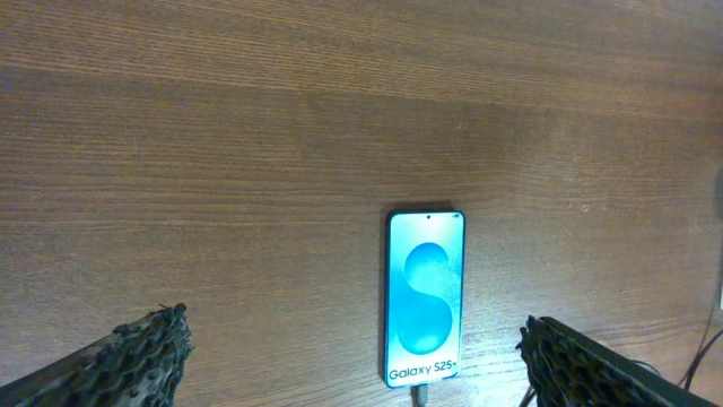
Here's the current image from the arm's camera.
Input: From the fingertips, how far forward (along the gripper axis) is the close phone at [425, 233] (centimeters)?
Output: 20.6
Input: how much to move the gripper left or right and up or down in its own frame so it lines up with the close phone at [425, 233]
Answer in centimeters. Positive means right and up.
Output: (5.5, -9.1)
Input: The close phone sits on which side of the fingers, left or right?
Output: right
